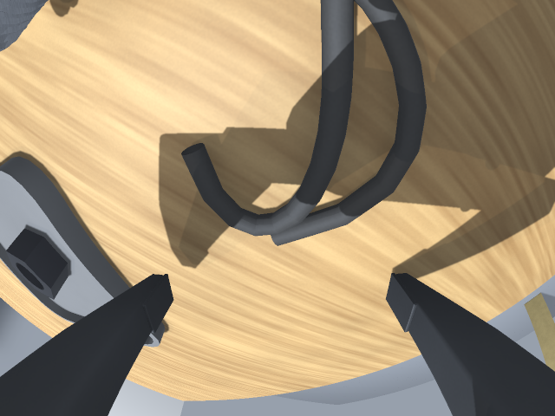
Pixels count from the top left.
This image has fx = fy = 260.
In this camera frame, is the tray at (69, 233) above or below where the gripper is pointing, i.e. should it move up or down? -> up
left or right of the jaws: the tray at (69, 233) -> left
Is the fingertip distance to the nut at (38, 263) shorter than 81 mm? Yes or no? -> No
